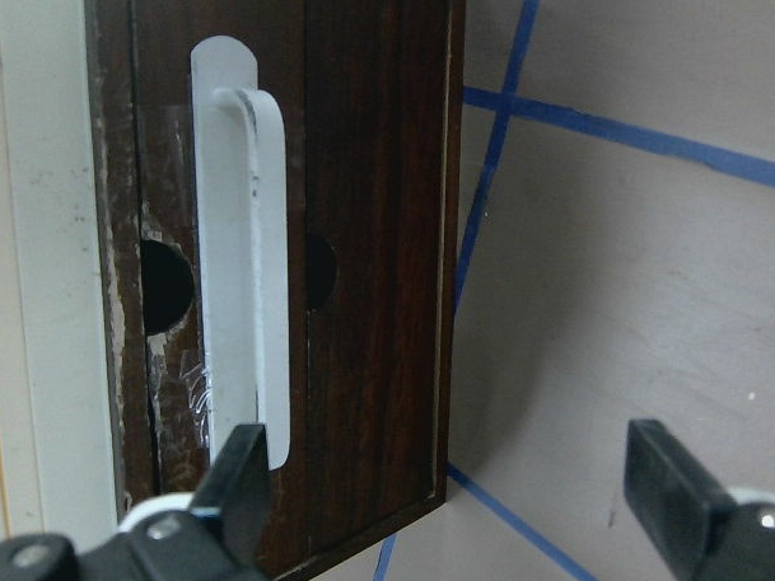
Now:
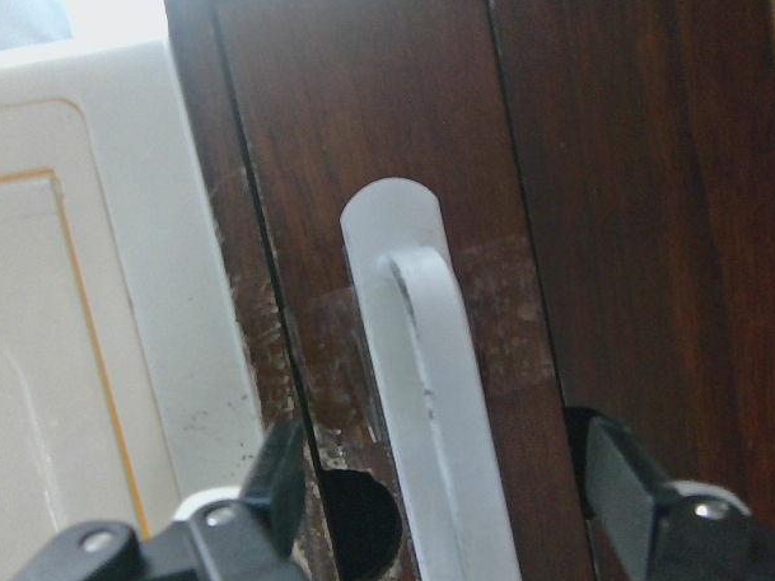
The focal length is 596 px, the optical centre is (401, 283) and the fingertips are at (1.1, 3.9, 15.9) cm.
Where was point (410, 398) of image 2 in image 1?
[220, 197]
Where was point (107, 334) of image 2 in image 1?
out of view
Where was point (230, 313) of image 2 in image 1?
[86, 98]
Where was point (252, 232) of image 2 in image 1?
[123, 38]
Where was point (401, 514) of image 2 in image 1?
[195, 281]
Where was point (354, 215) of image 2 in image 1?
[201, 54]
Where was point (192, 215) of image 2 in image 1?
[70, 9]
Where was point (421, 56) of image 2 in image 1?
out of view
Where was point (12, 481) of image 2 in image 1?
out of view
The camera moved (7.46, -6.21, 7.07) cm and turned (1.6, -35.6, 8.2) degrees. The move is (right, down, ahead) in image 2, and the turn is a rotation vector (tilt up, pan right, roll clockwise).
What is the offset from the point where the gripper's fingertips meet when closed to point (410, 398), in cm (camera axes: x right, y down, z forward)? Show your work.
Match in image 1: (220, 197)
Lens distortion: small
Without the rotation = (220, 197) rotated by (-1.6, 35.6, -8.2) degrees = (592, 213)
Parallax in y = 213 - 398 = -185 px
Pixels from centre = 213 - 283 = -70 px
Depth = (focal length × move down - pixels from centre × move ahead) / parallax = (596 × (-6.21) - (-70) × 7.07) / (-185) = (-3701.16 - (-494.9)) / (-185) = -3206.26 / (-185) = 17.3 cm
Right of the camera = (x - centre x) × depth / focal length = (410 - 401) × 17.3 / 596 = 0.3 cm
Down from the camera = (y - centre y) × depth / focal length = (398 - 283) × 17.3 / 596 = 3.3 cm
Offset = (right, down, depth) - fingertips = (0.3, 3.3, 17.3) - (1.1, 3.9, 15.9) = (-0.8, -0.6, 1.4) cm
Between the fingers? maybe
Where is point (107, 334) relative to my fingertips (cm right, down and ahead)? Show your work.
Match in image 1: out of view, so can't triangulate
Depth by eye ≈ 16.8 cm
Right of the camera = (x - centre x) × depth / focal length = (107 - 401) × 16.8 / 596 = -8.3 cm
Down from the camera = (y - centre y) × depth / focal length = (334 - 283) × 16.8 / 596 = 1.4 cm
Offset = (right, down, depth) - fingertips = (-8.3, 1.4, 16.8) - (1.1, 3.9, 15.9) = (-9.4, -2.5, 0.9) cm
Between the fingers? no
